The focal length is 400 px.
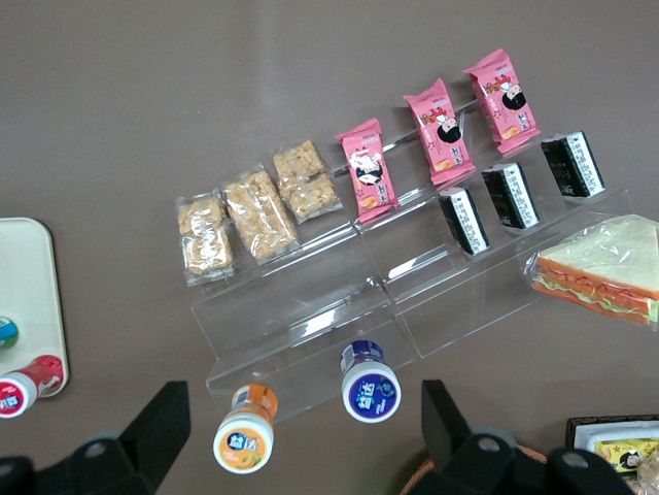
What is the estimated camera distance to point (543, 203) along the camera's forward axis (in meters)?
0.577

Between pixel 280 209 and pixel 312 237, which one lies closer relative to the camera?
pixel 280 209

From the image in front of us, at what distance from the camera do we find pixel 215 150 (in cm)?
55.9

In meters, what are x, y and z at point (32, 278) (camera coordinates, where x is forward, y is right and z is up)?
(0.569, -0.437, -0.045)

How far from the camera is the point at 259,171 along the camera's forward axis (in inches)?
20.70

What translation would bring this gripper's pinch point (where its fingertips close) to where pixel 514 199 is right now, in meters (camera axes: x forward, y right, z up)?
(0.284, 0.210, 0.107)

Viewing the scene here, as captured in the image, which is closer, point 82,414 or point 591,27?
point 591,27

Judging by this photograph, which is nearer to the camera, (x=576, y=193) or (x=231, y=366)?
(x=576, y=193)

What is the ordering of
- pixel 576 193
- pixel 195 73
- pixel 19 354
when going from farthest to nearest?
pixel 19 354, pixel 195 73, pixel 576 193

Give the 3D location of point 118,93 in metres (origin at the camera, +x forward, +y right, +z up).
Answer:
(0.544, -0.298, 0.214)

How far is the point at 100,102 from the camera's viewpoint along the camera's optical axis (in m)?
0.545

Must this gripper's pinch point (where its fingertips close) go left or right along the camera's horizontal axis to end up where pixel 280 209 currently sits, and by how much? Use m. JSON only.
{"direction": "left", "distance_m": 0.061}

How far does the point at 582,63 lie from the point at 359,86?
1.055 feet

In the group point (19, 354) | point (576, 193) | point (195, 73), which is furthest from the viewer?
point (19, 354)

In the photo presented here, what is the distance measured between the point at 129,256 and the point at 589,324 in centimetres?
70.4

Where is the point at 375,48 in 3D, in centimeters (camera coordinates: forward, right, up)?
(55.0, 5.8, 27.7)

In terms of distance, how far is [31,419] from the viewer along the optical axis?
59.7 centimetres

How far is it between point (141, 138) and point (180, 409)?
51.9 centimetres

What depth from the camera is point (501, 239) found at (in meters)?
0.545

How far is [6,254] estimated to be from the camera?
0.564 m

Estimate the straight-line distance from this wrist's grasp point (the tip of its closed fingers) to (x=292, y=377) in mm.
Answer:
474

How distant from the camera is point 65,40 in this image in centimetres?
53.3

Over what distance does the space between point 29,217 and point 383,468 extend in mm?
653

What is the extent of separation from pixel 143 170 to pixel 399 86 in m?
0.380

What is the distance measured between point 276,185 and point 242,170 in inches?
2.07

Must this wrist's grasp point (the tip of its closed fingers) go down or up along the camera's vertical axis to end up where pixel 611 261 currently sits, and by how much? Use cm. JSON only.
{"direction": "up", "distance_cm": 4.1}

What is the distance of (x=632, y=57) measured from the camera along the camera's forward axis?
0.564 m
